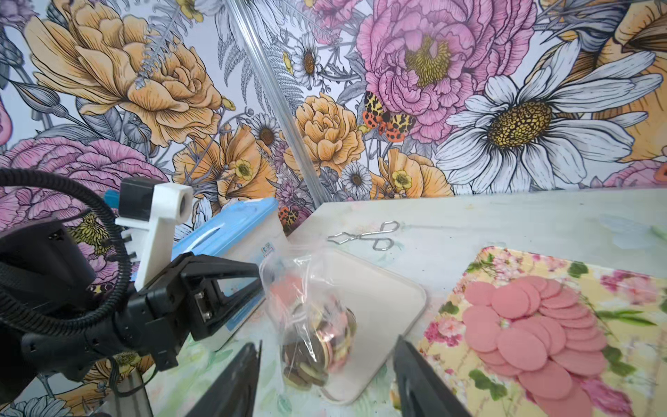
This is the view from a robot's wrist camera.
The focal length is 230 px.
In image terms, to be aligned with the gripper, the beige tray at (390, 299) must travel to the left.
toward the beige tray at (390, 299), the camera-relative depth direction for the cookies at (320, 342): farther
